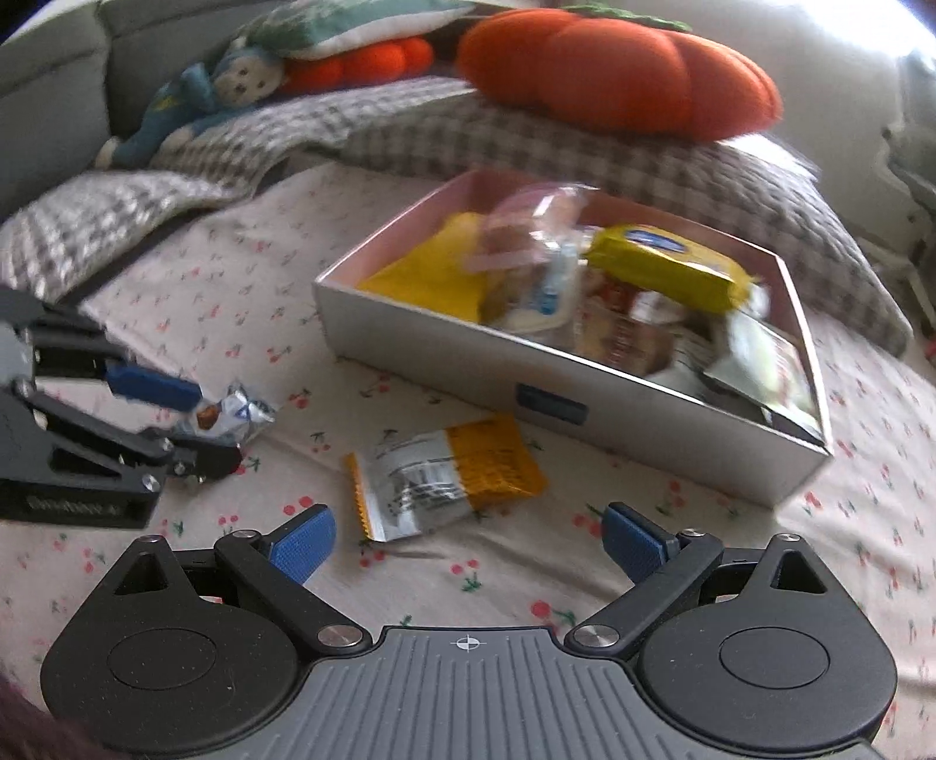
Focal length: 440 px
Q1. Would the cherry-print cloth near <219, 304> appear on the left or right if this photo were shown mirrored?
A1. Right

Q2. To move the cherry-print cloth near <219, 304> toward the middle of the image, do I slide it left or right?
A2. Right

